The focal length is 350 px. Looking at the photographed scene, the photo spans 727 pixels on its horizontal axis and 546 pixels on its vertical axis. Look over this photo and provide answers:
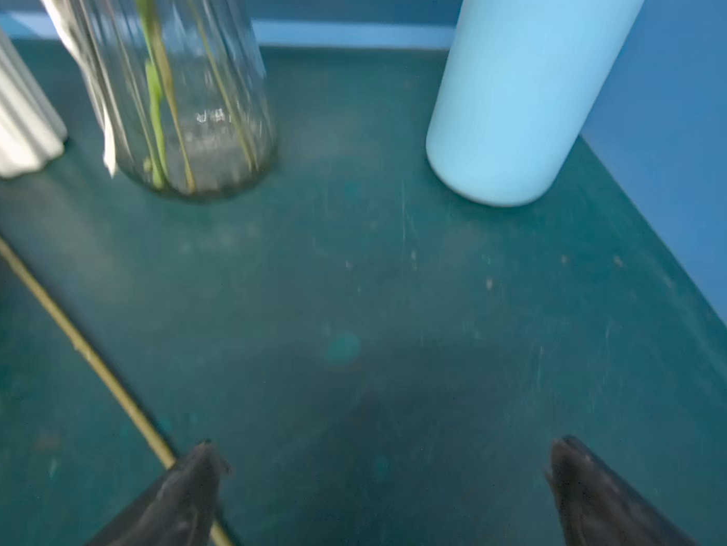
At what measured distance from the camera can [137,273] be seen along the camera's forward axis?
209 millimetres

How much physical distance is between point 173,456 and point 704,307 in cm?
32.2

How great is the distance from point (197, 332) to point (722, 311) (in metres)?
0.32

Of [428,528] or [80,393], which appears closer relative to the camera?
[428,528]

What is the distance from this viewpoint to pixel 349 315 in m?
0.20

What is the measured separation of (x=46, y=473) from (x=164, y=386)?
5.0 centimetres

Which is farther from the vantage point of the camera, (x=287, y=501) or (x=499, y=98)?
(x=499, y=98)

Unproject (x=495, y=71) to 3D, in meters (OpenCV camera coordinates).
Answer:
(0.073, -0.103, 0.188)

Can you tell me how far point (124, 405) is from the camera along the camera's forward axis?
0.17 meters

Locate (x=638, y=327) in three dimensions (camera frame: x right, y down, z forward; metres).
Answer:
(0.172, 0.032, 0.212)

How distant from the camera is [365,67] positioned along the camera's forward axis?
370 millimetres

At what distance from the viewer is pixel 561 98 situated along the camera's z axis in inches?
7.38

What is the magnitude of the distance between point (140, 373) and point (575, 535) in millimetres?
187

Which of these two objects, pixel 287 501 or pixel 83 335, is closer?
pixel 287 501

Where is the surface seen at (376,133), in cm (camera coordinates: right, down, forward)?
(1.2, -11.3, 30.4)

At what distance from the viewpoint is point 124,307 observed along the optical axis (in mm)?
197

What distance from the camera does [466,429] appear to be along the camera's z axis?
17.2 cm

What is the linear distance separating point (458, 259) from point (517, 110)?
0.09 meters

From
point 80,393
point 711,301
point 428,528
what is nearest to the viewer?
point 428,528

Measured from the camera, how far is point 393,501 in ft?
0.50

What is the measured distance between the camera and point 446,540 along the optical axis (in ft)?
0.48

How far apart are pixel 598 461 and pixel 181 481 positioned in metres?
0.10

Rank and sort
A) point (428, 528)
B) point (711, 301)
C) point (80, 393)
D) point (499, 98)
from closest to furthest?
1. point (428, 528)
2. point (80, 393)
3. point (499, 98)
4. point (711, 301)
